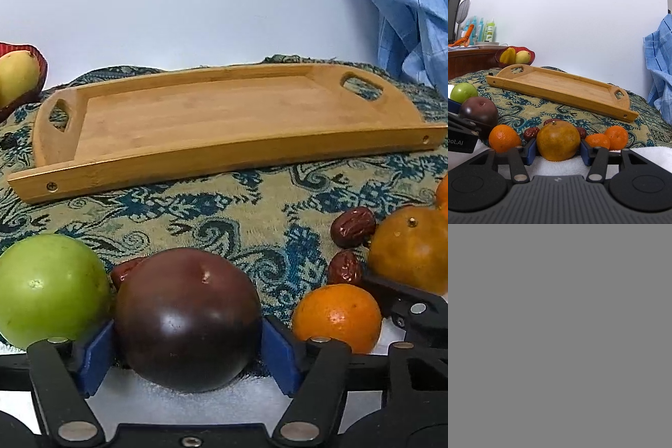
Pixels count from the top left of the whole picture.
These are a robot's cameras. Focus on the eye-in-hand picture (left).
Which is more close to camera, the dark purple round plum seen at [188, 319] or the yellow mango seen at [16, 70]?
That's the dark purple round plum.
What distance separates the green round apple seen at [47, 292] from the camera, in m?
0.145 meters from the camera.
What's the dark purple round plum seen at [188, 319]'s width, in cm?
About 5.6 centimeters across.
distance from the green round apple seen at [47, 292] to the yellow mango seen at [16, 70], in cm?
About 45.7 centimeters.
